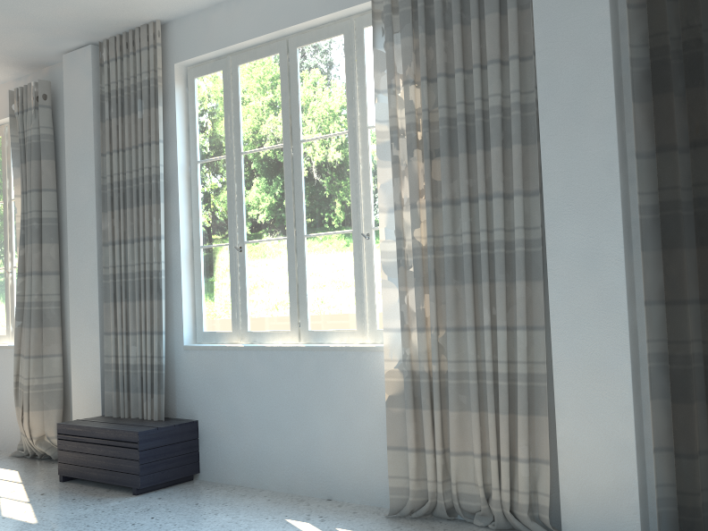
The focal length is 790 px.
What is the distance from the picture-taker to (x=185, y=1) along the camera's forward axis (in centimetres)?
531

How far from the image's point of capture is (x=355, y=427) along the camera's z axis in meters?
4.65

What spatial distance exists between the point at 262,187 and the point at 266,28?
40.2 inches

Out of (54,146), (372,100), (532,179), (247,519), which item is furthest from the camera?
(54,146)

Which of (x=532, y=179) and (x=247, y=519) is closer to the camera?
(x=532, y=179)

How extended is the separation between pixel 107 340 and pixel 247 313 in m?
1.28

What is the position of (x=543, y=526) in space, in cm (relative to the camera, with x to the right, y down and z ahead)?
(92, 126, 384)

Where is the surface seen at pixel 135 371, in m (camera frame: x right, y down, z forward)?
(-1.58, 0.76, 5.74)

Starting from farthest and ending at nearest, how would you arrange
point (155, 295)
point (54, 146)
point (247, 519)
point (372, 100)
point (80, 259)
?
point (54, 146) → point (80, 259) → point (155, 295) → point (372, 100) → point (247, 519)

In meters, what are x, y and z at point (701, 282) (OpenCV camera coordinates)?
(1.48, 0.07, 3.36)

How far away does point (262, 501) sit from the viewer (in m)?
4.78

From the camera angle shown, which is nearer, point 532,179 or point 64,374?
point 532,179

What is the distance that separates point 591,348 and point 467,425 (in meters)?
0.82

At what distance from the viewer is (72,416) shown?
615 centimetres

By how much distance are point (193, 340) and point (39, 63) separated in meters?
2.77

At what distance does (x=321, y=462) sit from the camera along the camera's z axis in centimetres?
480

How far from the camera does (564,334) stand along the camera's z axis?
12.3 ft

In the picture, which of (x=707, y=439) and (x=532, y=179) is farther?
(x=532, y=179)

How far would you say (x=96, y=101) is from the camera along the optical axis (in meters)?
6.05

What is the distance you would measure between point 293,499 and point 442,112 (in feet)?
8.05

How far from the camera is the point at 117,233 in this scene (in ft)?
19.2

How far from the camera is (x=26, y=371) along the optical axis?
6261 millimetres

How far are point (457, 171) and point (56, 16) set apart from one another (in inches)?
124
